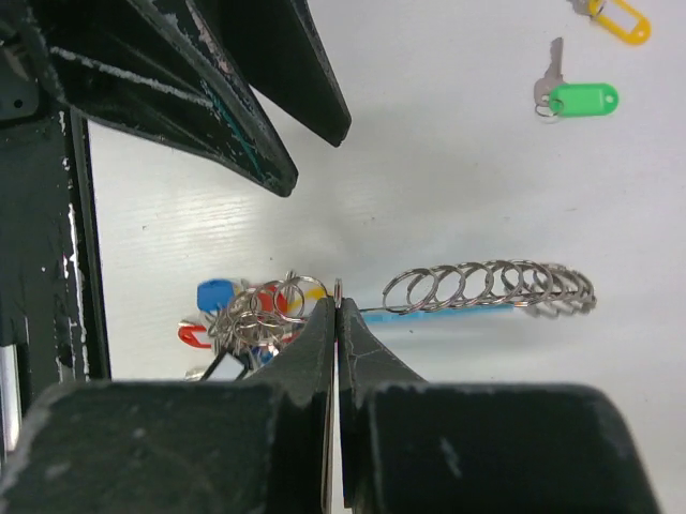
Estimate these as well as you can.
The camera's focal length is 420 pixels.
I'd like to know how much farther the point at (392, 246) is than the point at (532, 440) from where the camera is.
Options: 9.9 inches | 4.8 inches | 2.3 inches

9.9 inches

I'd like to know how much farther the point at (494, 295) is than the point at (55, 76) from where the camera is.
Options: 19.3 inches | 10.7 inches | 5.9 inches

5.9 inches

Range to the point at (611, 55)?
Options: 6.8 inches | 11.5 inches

11.5 inches

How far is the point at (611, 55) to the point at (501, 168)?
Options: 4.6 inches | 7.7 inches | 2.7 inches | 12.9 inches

4.6 inches

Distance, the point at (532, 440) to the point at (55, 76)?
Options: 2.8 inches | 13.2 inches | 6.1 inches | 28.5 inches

6.1 inches

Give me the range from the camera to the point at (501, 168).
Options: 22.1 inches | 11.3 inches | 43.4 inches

11.3 inches

